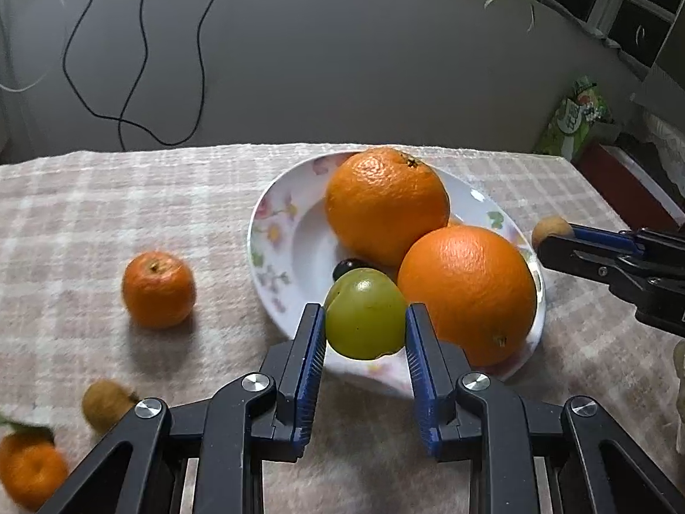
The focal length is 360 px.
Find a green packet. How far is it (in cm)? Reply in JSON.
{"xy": [578, 119], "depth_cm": 75.2}
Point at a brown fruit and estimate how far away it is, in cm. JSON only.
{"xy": [106, 405], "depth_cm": 10.4}
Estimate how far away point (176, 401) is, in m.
0.135
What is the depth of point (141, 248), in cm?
18.9
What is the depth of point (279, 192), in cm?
20.7
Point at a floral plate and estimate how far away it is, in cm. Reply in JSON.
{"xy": [279, 237], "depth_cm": 19.3}
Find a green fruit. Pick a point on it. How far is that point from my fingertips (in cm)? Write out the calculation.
Where the fingertips would meet: at (364, 314), depth ≈ 13.1 cm
Green fruit: at (365, 314), depth ≈ 11.3 cm
Forward = object depth − fingertip depth = 11.3 − 13.1 = -1.8 cm
Right of the fingertips ≈ 0.0 cm
Down from the fingertips ≈ -0.5 cm
Straight-line distance = √(forward² + right² + down²) = √((-1.8)² + 0.0² + (-0.5)²) = 1.9 cm
